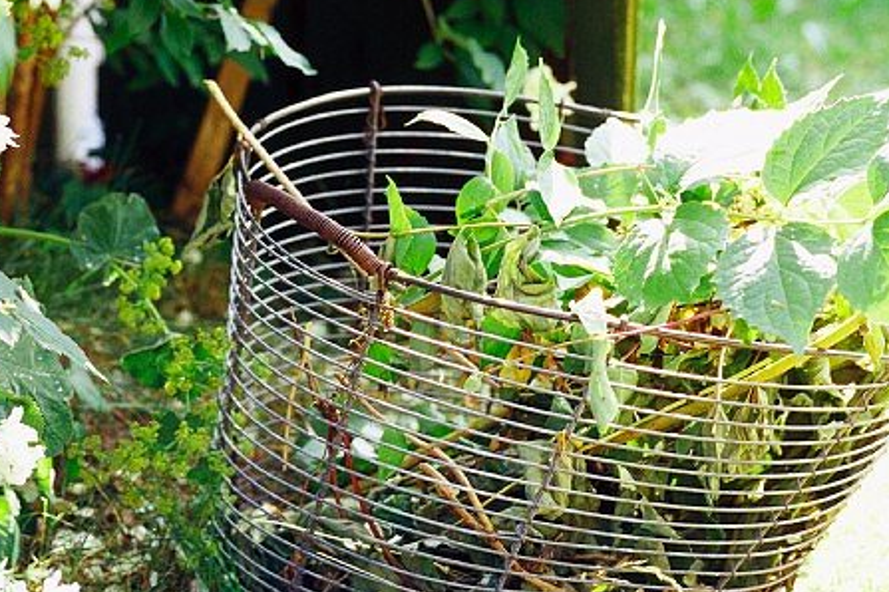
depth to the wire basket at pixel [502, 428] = 215.4 centimetres
